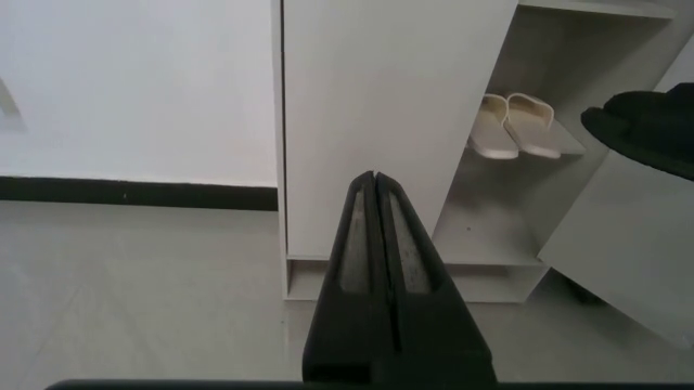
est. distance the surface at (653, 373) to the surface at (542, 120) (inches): 22.9
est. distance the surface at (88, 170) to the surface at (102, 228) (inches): 5.5
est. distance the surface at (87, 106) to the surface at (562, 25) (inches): 38.2
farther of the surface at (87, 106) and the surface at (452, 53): surface at (87, 106)
